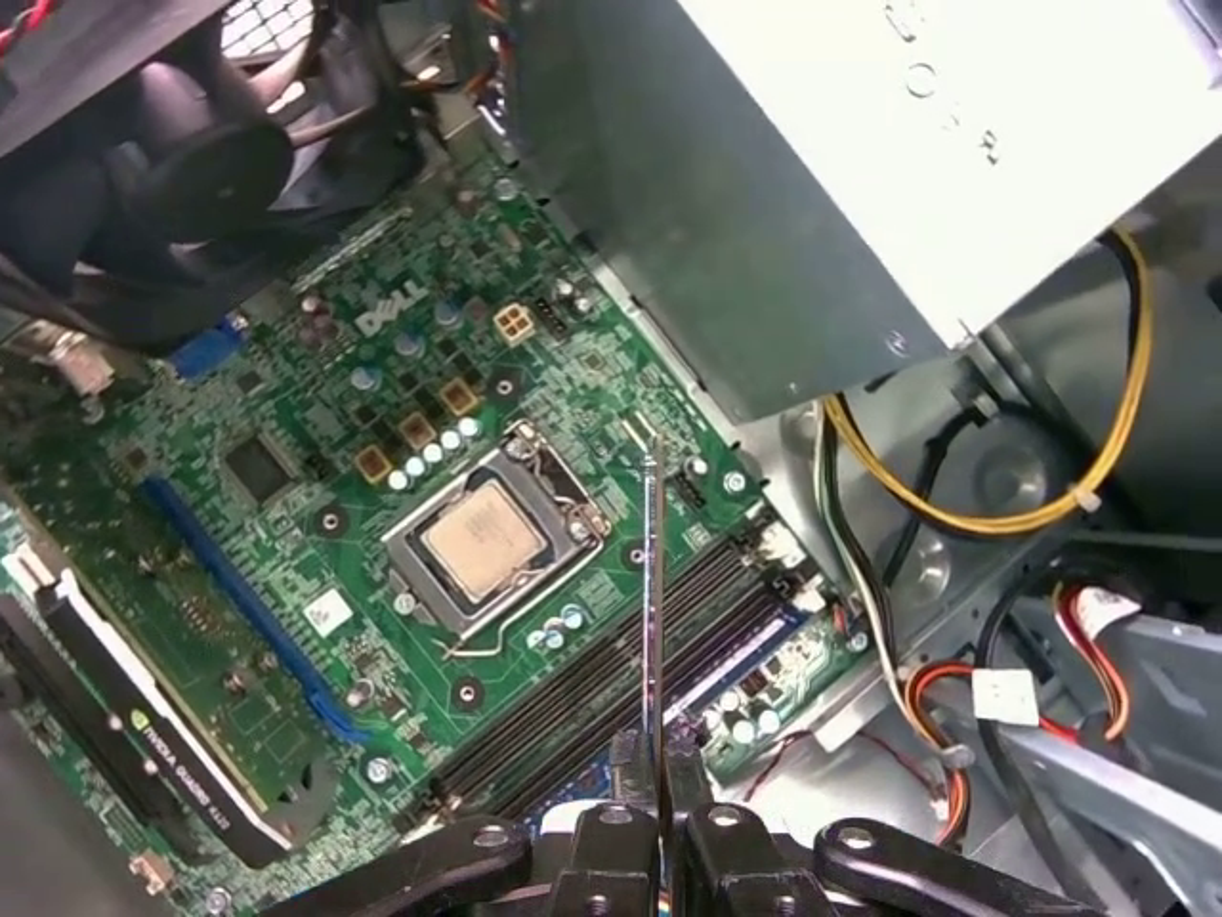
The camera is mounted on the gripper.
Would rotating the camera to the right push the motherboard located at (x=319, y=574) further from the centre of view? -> Yes.
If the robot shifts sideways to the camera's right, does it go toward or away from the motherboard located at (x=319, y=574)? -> Away from.
